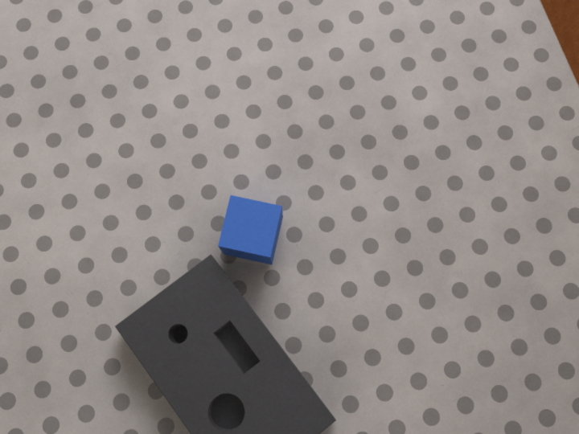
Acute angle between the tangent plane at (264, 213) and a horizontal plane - 0 deg
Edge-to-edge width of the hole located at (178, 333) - 13 mm
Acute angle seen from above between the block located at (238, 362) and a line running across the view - 52 deg
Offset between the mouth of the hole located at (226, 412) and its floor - 13 mm
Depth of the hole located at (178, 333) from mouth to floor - 20 mm
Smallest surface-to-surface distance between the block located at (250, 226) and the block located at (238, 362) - 7 mm
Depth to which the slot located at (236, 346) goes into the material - 12 mm
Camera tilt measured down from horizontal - 78 deg
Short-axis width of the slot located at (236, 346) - 14 mm
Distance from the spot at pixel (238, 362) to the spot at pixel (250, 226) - 91 mm
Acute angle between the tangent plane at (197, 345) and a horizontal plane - 0 deg
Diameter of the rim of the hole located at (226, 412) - 24 mm
